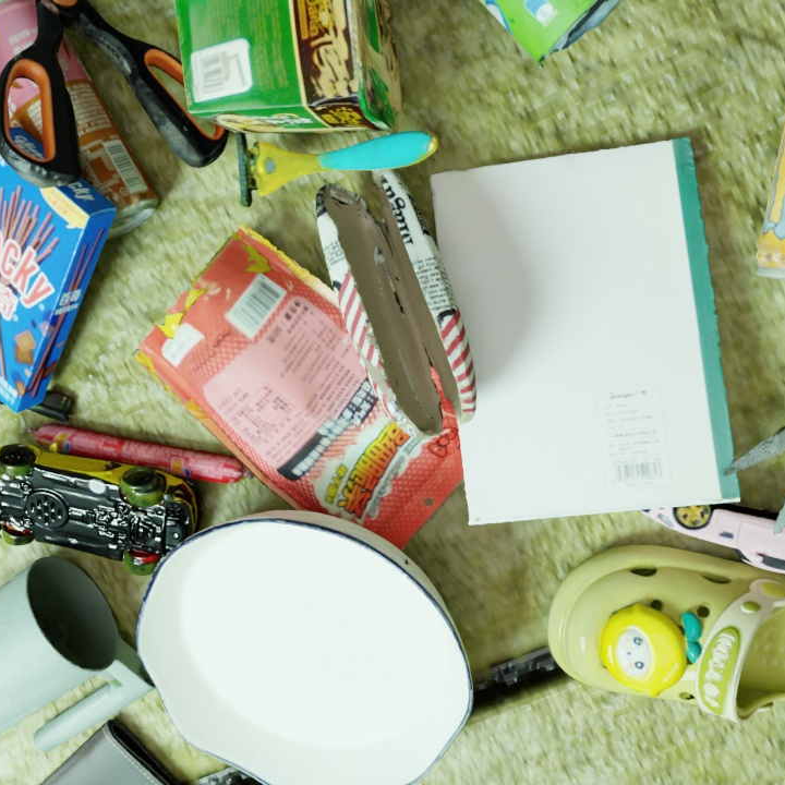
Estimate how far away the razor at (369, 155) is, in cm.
55.4
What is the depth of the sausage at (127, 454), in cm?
65.2
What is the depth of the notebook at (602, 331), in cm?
57.2
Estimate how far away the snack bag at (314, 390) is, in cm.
60.7
